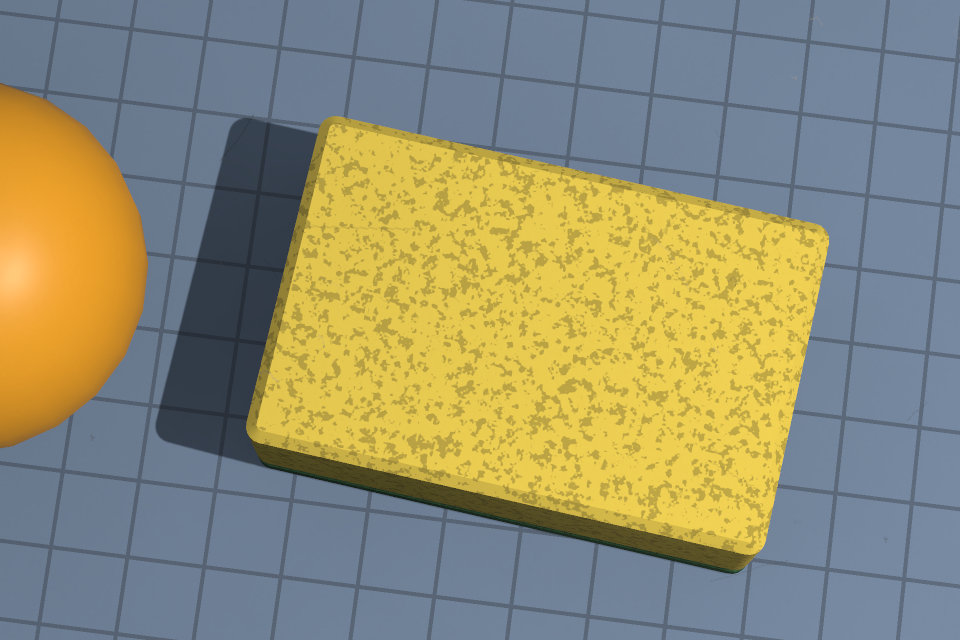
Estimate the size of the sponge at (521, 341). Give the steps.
Physical span ~ 9.5 cm
Edges: (280, 286), (794, 403)
Apparent span = sqrt((794 - 280)**2 + (403 - 286)**2) = 527 px
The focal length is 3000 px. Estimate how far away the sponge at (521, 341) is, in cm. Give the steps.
Depth = focal length * physical span / apparent span = 3000 * 9.5 / 527 = 54.1 cm
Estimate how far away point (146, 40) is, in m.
0.586
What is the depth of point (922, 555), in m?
0.569
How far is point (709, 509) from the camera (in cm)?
53.3
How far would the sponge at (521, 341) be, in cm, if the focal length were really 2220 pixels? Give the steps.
Depth = focal length * physical span / apparent span = 2220 * 9.5 / 527 = 40.0 cm
